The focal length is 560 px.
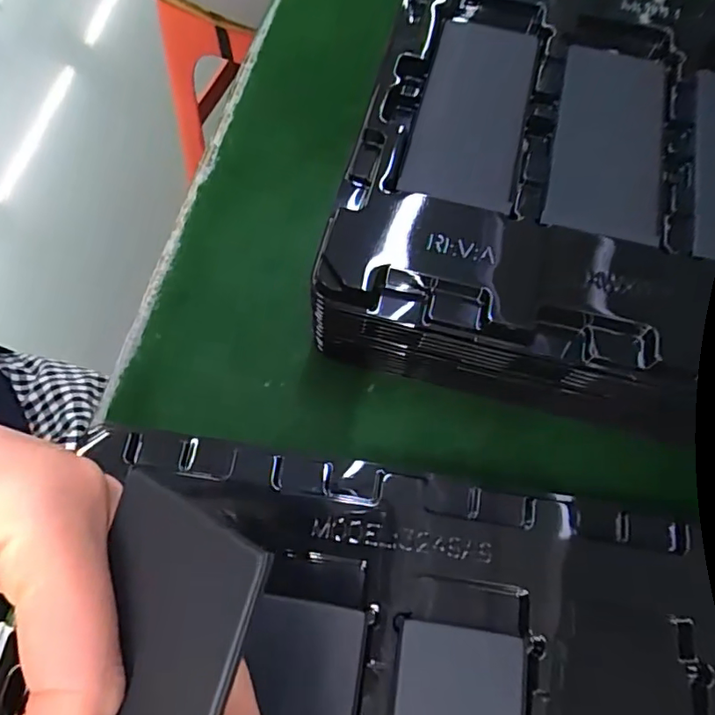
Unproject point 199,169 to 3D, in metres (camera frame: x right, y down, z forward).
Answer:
(-0.089, -0.105, 0.317)

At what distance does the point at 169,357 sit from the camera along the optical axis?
10.87 inches

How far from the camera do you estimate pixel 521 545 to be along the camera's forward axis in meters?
0.225

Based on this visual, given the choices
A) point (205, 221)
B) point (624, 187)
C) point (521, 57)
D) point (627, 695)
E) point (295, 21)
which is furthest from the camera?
point (295, 21)

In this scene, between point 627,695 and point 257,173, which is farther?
point 257,173

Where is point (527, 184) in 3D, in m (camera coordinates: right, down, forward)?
(0.072, -0.073, 0.238)

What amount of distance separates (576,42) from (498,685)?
0.290m

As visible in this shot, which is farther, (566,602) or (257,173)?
(257,173)

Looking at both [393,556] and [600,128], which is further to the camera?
[600,128]

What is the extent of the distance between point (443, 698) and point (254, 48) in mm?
361

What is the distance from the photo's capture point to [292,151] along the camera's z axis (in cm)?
31.6

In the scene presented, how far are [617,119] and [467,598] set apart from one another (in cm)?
21.9

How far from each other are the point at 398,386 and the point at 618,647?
13.8cm

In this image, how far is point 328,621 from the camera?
21.7cm

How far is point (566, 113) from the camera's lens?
259mm

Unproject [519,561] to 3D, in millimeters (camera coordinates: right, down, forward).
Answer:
(64, 81, 223)

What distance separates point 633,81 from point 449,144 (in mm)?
99

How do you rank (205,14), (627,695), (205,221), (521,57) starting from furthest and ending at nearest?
1. (205,14)
2. (205,221)
3. (521,57)
4. (627,695)

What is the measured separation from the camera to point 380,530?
22.5cm

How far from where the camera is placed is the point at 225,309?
0.286m

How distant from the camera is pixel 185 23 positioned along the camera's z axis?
799mm

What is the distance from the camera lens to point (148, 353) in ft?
0.904

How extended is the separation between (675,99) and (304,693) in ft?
0.984
